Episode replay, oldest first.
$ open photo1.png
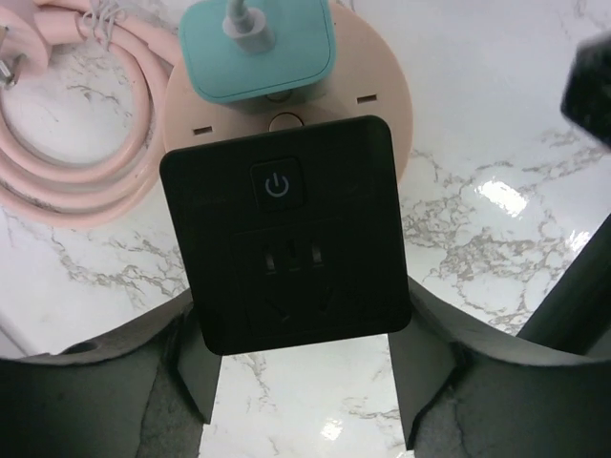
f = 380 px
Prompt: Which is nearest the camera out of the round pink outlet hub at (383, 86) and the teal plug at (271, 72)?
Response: the teal plug

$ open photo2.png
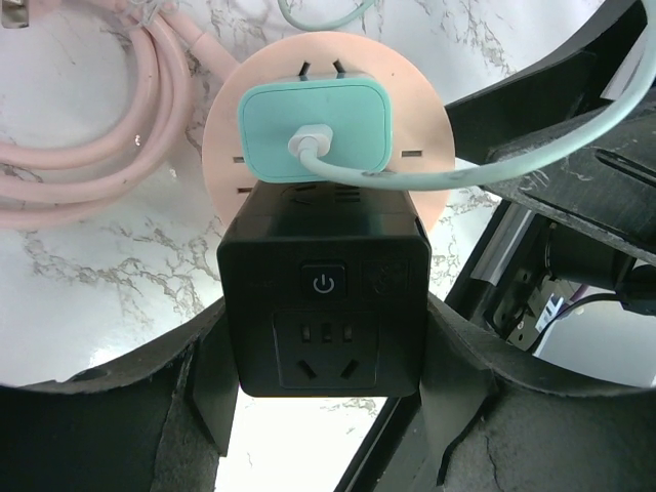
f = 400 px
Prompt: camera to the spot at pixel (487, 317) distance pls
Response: 331 millimetres

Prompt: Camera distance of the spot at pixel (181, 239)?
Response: 184 millimetres

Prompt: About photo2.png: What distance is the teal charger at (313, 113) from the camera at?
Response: 126 millimetres

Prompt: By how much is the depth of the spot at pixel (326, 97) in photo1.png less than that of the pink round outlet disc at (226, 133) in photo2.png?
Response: 21 millimetres

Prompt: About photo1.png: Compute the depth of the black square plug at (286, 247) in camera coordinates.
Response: 97 millimetres

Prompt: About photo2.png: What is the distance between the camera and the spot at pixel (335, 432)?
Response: 263 millimetres

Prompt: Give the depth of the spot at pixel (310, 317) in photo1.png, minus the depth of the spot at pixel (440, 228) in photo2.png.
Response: -183 millimetres

